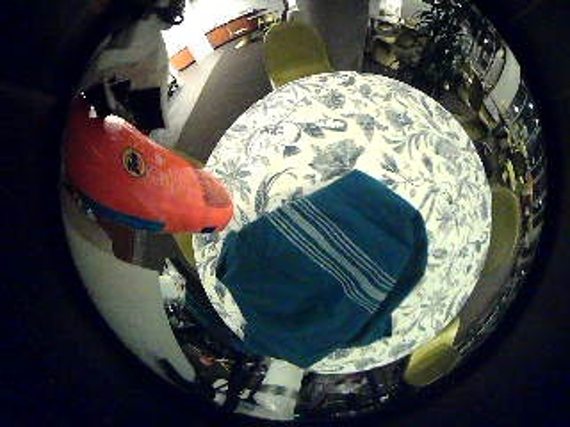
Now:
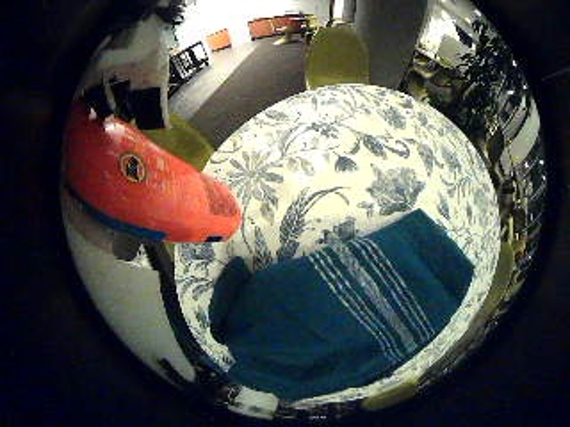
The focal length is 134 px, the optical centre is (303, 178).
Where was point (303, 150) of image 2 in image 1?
[260, 149]
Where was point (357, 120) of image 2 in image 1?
[298, 112]
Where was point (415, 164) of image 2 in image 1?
[354, 134]
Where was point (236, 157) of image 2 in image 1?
[218, 167]
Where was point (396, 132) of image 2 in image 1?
[334, 112]
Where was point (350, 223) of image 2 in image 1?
[299, 191]
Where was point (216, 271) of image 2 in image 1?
[220, 246]
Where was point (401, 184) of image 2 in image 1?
[339, 153]
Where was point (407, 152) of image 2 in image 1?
[344, 126]
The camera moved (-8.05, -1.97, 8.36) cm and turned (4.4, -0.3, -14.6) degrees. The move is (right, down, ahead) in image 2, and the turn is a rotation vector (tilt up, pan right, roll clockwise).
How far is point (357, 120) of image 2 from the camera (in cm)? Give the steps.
Same point in image 1: (298, 112)
Lens distortion: too large to triangulate
Depth by eye ≈ 24.9 cm
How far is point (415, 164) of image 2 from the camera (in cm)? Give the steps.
Same point in image 1: (354, 134)
Lens distortion: too large to triangulate
Depth by eye ≈ 21.1 cm
